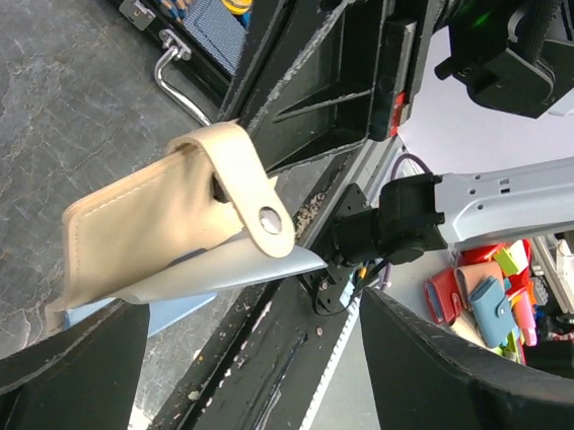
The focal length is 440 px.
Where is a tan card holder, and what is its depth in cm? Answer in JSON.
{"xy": [152, 218], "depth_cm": 14.3}
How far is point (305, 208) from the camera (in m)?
0.559
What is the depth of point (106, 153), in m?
0.379
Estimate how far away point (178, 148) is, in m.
0.138
